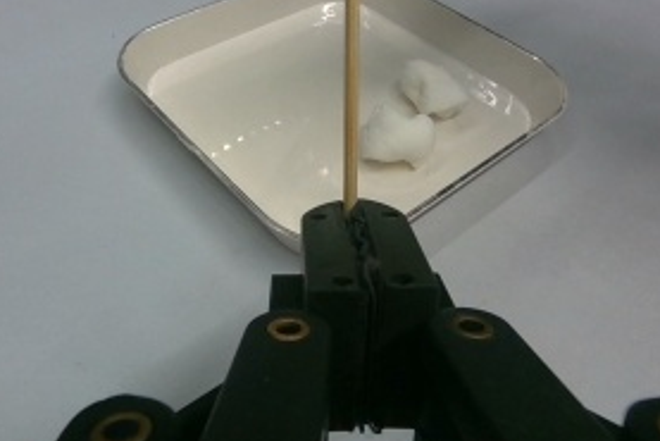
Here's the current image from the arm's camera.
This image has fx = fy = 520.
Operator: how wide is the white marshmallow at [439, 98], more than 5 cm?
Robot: No
